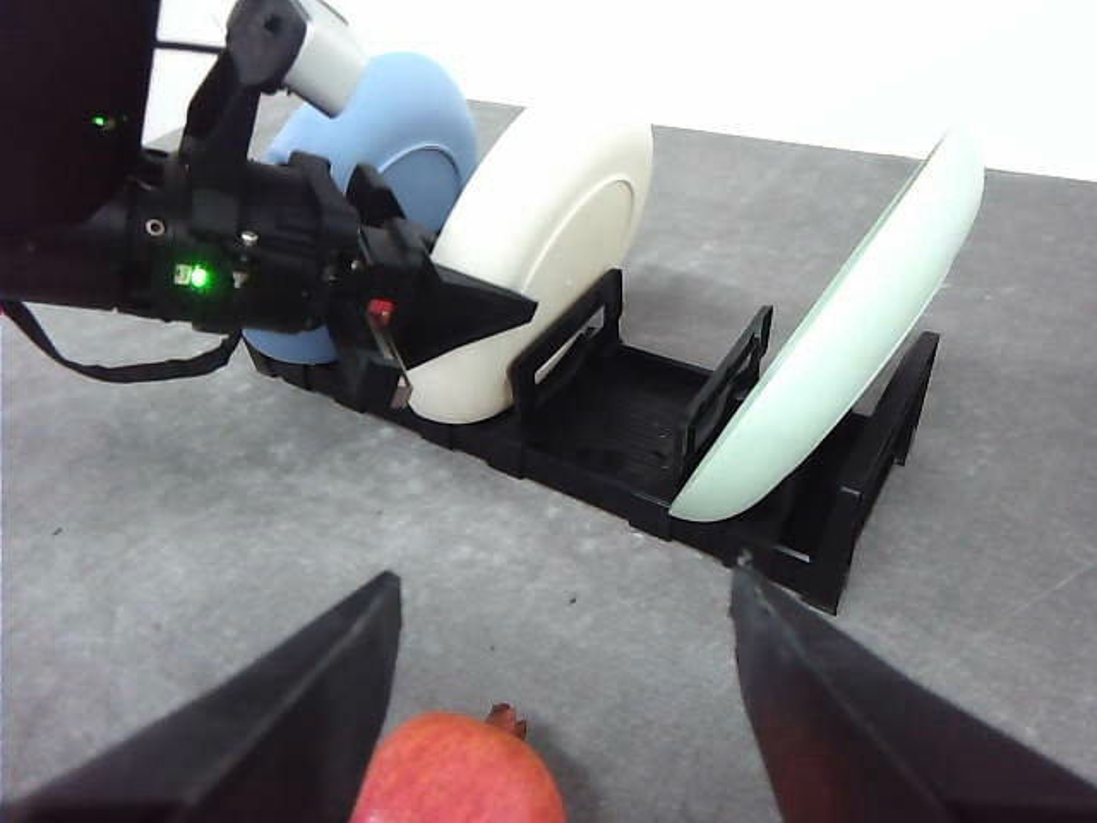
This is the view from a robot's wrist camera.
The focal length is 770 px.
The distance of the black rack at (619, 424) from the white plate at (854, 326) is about 8.4 in.
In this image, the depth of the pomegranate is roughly 9.6 in.
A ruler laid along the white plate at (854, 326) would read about 6.3 in.
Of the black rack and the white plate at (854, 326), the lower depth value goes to the white plate.
